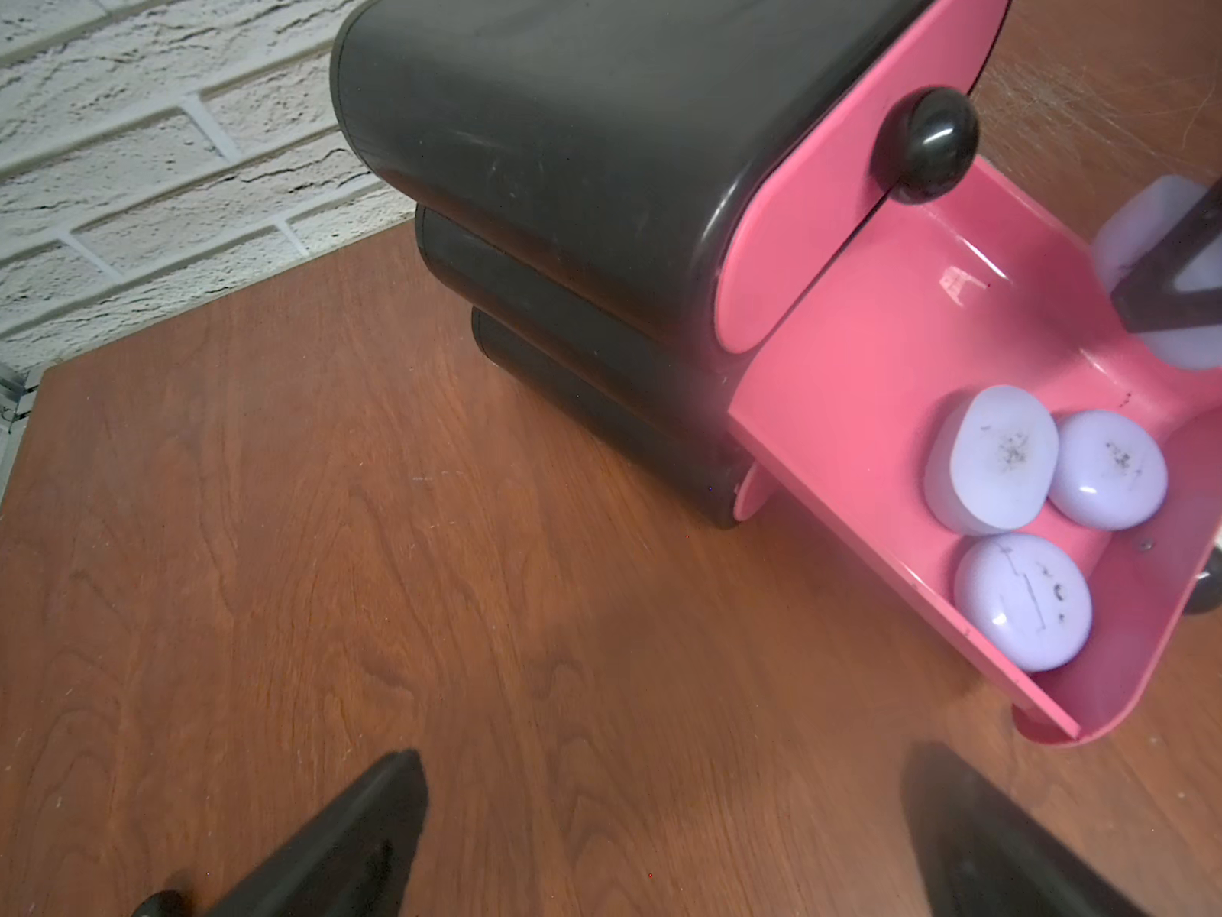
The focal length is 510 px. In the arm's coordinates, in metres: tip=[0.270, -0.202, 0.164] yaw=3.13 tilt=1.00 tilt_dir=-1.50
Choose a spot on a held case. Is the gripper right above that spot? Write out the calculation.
Held case: at (1142, 226)
Going straight down, the gripper lands at: (719, 777)
Offset right in the image: about 0.168 m
Offset up in the image: about 0.158 m
Image right, in the arm's axes = (cos(yaw), sin(yaw)) = (cos(3.13), sin(3.13)) = (-1.000, 0.012)
Image up, in the arm's axes = (-sin(yaw), cos(yaw)) = (-0.012, -1.000)
Move = offset right * image right + offset up * image up = 0.168 * (-1.000, 0.012) + 0.158 * (-0.012, -1.000) = (-0.170, -0.156) m
Goal = tip + move = (0.270, -0.202) + (-0.170, -0.156) = (0.100, -0.358) m
Distance to move = sqrt((-0.170)^2 + (-0.156)^2) = 0.231 m
Lined up (within 0.02 m)? 0.231 >= 0.02, so no
